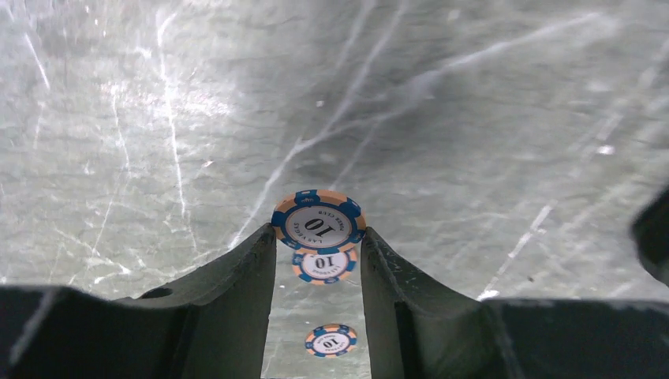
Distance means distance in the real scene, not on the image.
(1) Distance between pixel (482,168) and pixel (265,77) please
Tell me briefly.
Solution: Going straight from pixel (482,168) to pixel (265,77) covers 0.12 m.
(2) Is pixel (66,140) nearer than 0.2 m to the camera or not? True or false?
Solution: True
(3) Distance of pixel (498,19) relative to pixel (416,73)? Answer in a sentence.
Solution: The actual distance between pixel (416,73) and pixel (498,19) is close to 0.04 m.
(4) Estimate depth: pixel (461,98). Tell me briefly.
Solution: The camera is separated from pixel (461,98) by 0.16 m.
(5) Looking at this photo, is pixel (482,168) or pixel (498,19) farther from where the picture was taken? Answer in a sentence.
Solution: Between pixel (482,168) and pixel (498,19), the one lying at greater depth is pixel (482,168).
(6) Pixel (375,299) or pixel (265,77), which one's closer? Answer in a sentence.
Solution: Out of pixel (265,77) and pixel (375,299), closest to the camera is pixel (375,299).
